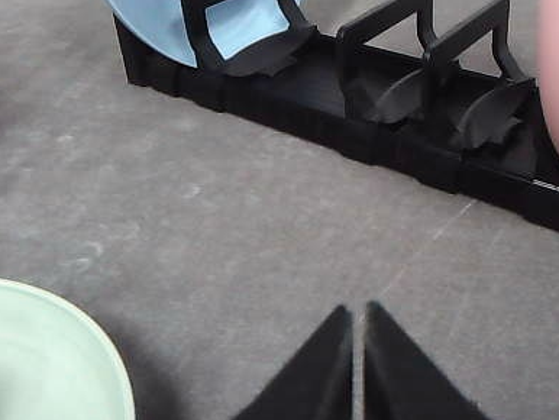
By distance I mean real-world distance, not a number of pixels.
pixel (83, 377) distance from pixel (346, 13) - 16.9 inches
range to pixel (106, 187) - 15.2 inches
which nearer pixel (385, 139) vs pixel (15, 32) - pixel (385, 139)
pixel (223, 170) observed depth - 15.5 inches
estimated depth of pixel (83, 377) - 10.3 inches
